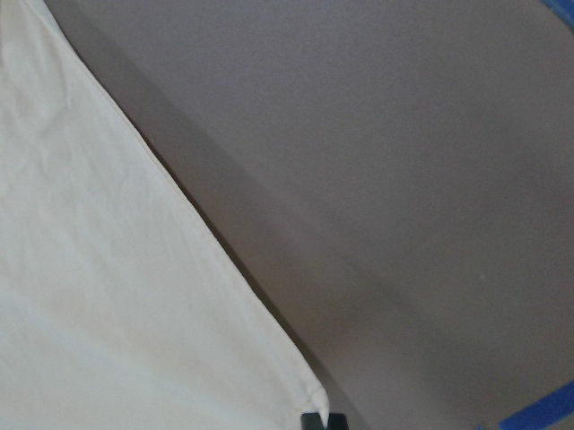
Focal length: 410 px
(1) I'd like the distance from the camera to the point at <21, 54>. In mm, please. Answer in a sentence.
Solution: The camera sees the point at <21, 54> at a depth of 244 mm.
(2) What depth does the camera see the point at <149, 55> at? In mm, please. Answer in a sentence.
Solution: The point at <149, 55> is at a depth of 219 mm.
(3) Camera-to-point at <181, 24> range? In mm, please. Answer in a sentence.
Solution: Seen from the camera, the point at <181, 24> lies at a depth of 213 mm.
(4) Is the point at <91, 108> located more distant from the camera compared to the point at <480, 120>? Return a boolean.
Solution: true
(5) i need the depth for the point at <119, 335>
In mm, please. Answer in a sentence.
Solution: The camera sees the point at <119, 335> at a depth of 223 mm.
